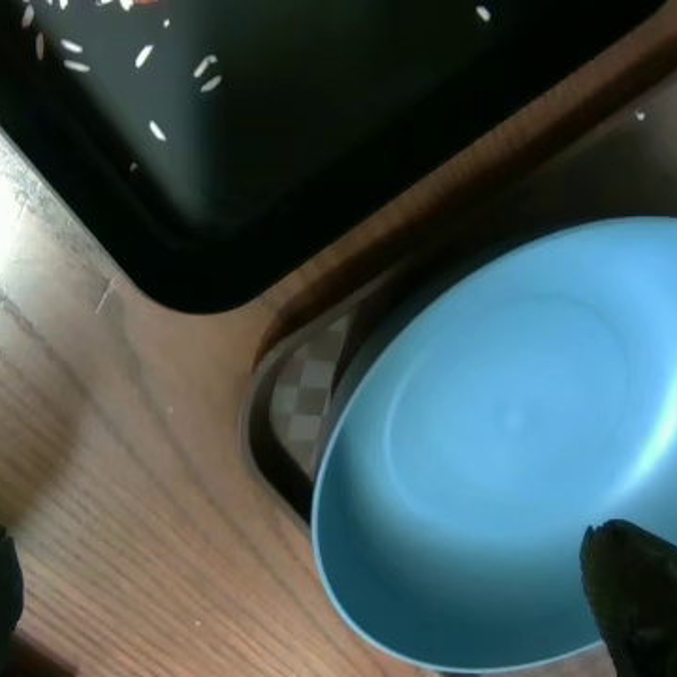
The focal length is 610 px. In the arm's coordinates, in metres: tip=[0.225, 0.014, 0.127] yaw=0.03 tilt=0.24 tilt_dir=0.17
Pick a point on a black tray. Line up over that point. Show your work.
Black tray: pixel (365, 85)
Going straight down, the gripper lands at: (219, 320)
Gap right in the image ≈ 0.055 m
Gap up in the image ≈ 0.064 m
Image right, in the arm's axes = (cos(yaw), sin(yaw)) = (cos(0.03), sin(0.03)) = (1.000, 0.030)
Image up, in the arm's axes = (-sin(yaw), cos(yaw)) = (-0.030, 1.000)
Move = gap right × image right + gap up × image up = 0.055 × (1.000, 0.030) + 0.064 × (-0.030, 1.000) = (0.053, 0.066) m
New position = tip + move = (0.225, 0.014) + (0.053, 0.066) = (0.278, 0.080) m
Distance to move = √(0.053² + 0.066²) = 0.085 m
Lined up to begin with (within 0.02 m)? 0.085 ≥ 0.02, so no
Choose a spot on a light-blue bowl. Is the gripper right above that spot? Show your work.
Light-blue bowl: pixel (580, 397)
Going straight down, the gripper lands at: (219, 320)
Gap right in the image ≈ 0.160 m
Gap up in the image ≈ -0.063 m
Image right, in the arm's axes = (cos(yaw), sin(yaw)) = (cos(0.03), sin(0.03)) = (1.000, 0.030)
Image up, in the arm's axes = (-sin(yaw), cos(yaw)) = (-0.030, 1.000)
Move = gap right × image right + gap up × image up = 0.160 × (1.000, 0.030) + (-0.063) × (-0.030, 1.000) = (0.162, -0.058) m
New position = tip + move = (0.225, 0.014) + (0.162, -0.058) = (0.387, -0.044) m
Distance to move = √(0.162² + (-0.058)²) = 0.172 m
Lined up (within 0.02 m)? 0.172 ≥ 0.02, so no
